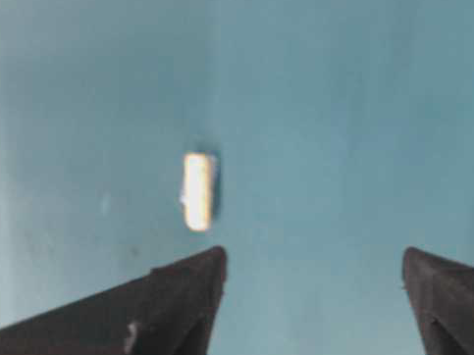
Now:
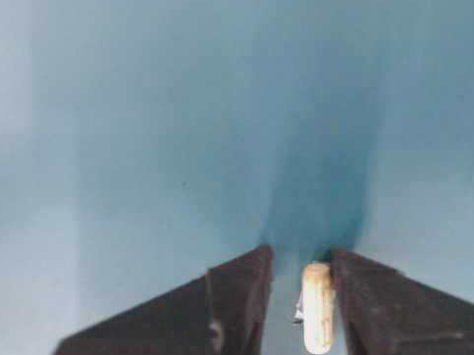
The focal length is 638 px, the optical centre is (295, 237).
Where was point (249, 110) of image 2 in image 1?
[155, 47]
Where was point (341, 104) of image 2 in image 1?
[224, 43]
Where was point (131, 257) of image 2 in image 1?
[69, 162]
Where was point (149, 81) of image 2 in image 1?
[81, 26]
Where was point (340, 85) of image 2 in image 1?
[223, 29]
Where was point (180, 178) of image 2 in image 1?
[105, 100]
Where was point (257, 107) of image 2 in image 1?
[161, 45]
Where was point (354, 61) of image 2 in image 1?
[232, 10]
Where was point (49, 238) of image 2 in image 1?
[8, 145]
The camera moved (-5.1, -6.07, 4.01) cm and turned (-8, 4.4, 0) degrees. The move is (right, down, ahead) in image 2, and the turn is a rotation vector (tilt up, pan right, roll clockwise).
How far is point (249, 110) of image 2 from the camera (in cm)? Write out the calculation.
In image 1: (155, 47)
Lens distortion: small
Corrected for the turn = (155, 47) rotated by (8, -4.4, 0) degrees = (93, -60)
Disparity in y = -60 - 110 = -170 px
Pixels from centre = -60 - 237 = -297 px
Depth = (focal length * move down - pixels from centre * move ahead) / disparity = (638 * (-6.07) - (-297) * 4.01) / (-170) = (-3872.66 - (-1190.97)) / (-170) = -2681.69 / (-170) = 15.8 cm
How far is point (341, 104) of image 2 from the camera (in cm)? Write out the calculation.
In image 1: (224, 43)
Lens distortion: small
Corrected for the turn = (224, 43) rotated by (8, -4.4, 0) degrees = (168, -62)
Disparity in x = 168 - 341 = -173 px
Pixels from centre = 168 - 295 = -127 px
Depth = (focal length * move right - pixels from centre * move ahead) / disparity = (638 * (-5.1) - (-127) * 4.01) / (-173) = (-3253.8 - (-509.27)) / (-173) = -2744.53 / (-173) = 15.9 cm
